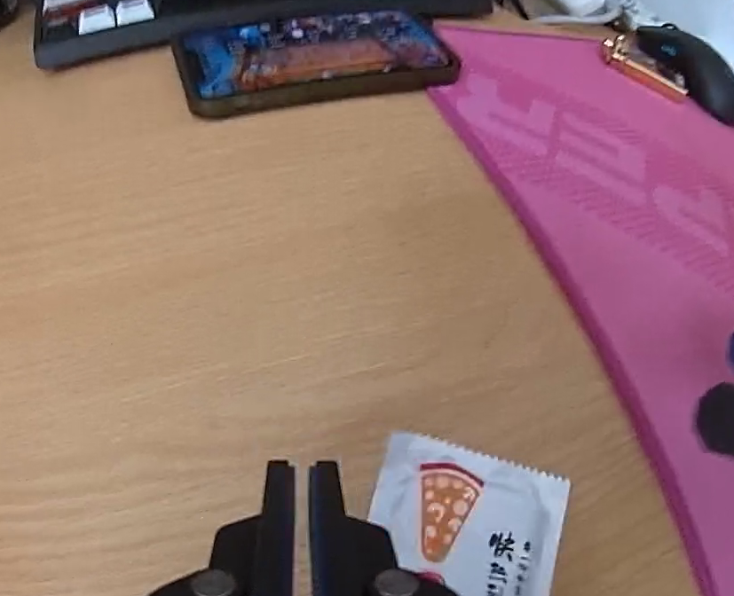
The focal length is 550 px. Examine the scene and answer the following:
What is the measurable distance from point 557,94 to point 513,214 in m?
0.122

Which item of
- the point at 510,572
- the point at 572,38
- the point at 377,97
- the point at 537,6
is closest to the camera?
the point at 510,572

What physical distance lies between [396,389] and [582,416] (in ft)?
0.234

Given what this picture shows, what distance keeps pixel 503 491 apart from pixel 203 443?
9.7 cm

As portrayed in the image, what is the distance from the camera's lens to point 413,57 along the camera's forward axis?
284 mm

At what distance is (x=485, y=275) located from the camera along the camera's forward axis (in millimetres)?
217

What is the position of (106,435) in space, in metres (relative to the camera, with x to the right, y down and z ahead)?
(-0.082, 0.044, 0.155)

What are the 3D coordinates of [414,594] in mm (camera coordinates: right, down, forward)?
(8, 45, 74)

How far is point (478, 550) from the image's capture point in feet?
0.500

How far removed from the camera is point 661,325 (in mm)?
215

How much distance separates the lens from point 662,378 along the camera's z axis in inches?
7.85

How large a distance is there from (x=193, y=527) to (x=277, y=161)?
159mm

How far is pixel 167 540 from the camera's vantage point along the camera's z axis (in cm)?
14.0

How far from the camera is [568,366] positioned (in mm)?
198

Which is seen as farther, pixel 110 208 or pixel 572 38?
pixel 572 38

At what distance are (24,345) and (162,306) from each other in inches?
2.14

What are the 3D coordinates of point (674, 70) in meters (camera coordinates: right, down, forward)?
(0.247, -0.180, 0.355)

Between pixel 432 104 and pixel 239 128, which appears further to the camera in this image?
pixel 432 104

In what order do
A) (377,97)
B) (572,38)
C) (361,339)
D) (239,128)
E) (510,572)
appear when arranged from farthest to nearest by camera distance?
1. (572,38)
2. (377,97)
3. (239,128)
4. (361,339)
5. (510,572)

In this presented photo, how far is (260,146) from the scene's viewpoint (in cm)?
24.2

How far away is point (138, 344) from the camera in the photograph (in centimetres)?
17.6

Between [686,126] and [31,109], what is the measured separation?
0.416 metres

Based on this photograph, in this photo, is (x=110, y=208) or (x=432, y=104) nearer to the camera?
(x=110, y=208)
